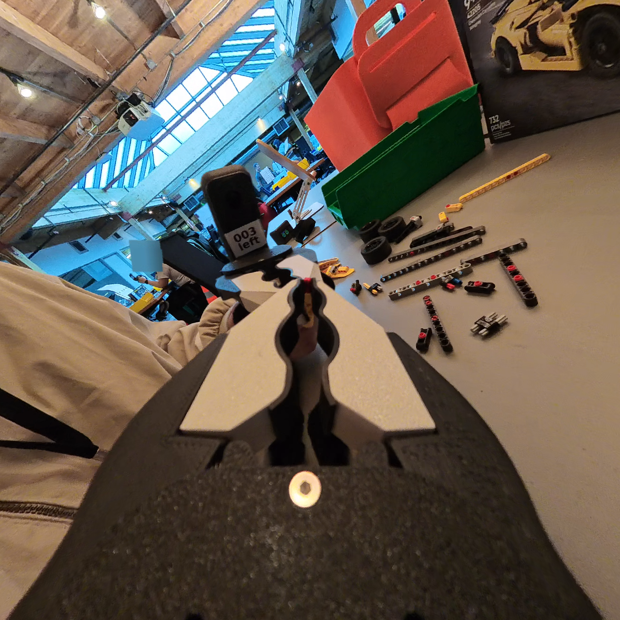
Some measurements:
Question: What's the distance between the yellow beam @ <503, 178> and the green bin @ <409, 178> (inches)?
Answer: Best guess: 6.5 inches.

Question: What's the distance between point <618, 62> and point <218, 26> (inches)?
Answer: Best guess: 218.6 inches.

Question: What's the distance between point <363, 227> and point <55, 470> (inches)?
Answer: Best guess: 19.2 inches.

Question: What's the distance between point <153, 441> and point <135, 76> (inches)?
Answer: Best guess: 221.6 inches.

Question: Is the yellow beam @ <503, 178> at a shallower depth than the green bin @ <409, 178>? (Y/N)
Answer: Y.

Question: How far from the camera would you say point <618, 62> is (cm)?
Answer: Close to 28.8 centimetres.

